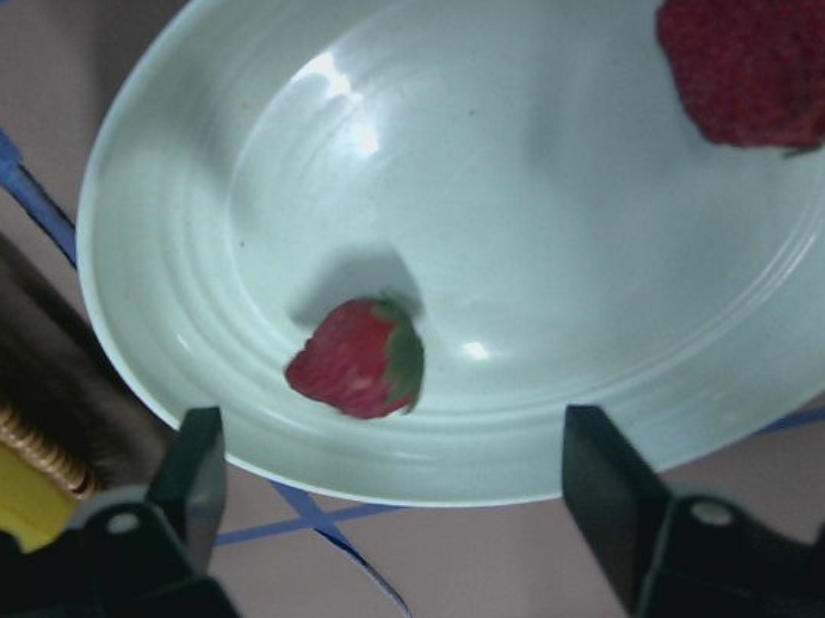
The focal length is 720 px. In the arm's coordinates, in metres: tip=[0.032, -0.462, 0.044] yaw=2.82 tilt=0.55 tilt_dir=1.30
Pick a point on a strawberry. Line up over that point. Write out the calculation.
Strawberry: at (743, 44)
Spot straight below the gripper: (383, 296)
Error right in the image ~ 0.062 m
Error up in the image ~ 0.076 m
Image right, in the arm's axes = (cos(yaw), sin(yaw)) = (cos(2.82), sin(2.82)) = (-0.949, 0.316)
Image up, in the arm's axes = (-sin(yaw), cos(yaw)) = (-0.316, -0.949)
Move = error right * image right + error up * image up = 0.062 * (-0.949, 0.316) + 0.076 * (-0.316, -0.949) = (-0.083, -0.053) m
Target = tip + move = (0.032, -0.462) + (-0.083, -0.053) = (-0.051, -0.515) m
Distance to move = sqrt((-0.083)**2 + (-0.053)**2) = 0.098 m
Lined up to begin with (within 0.02 m)? 0.098 >= 0.02, so no
